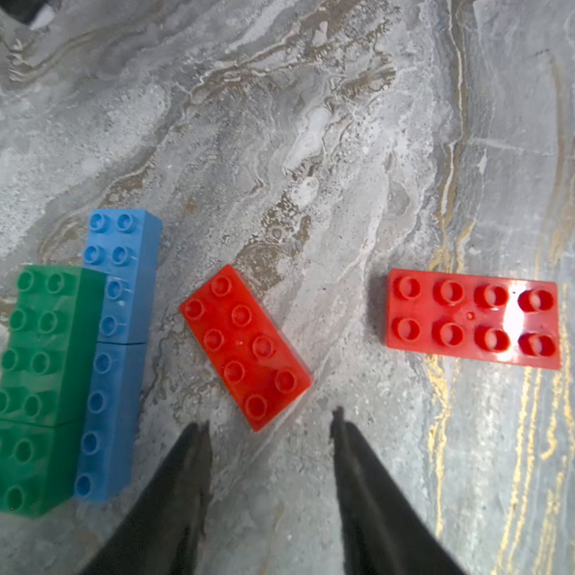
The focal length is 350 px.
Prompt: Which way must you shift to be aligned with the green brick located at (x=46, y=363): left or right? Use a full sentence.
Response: Relative to my fingers, the green brick located at (x=46, y=363) is on my left.

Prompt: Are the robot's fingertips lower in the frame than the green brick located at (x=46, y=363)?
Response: Yes.

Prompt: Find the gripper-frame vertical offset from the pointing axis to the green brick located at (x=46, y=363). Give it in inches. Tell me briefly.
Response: Shift 0.8 in down.

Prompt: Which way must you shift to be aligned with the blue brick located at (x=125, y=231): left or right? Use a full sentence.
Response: Relative to my fingers, the blue brick located at (x=125, y=231) is on my left.

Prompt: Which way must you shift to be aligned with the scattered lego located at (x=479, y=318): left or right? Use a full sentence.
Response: Relative to my fingers, the scattered lego located at (x=479, y=318) is on my right.

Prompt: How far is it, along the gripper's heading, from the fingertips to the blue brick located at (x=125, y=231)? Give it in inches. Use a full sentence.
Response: Moving straight along its axis, the tool tip reaches the level of the blue brick located at (x=125, y=231) after 3.9 in.

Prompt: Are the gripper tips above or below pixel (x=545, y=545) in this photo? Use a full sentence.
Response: The gripper tips appear above pixel (x=545, y=545) in the photo.

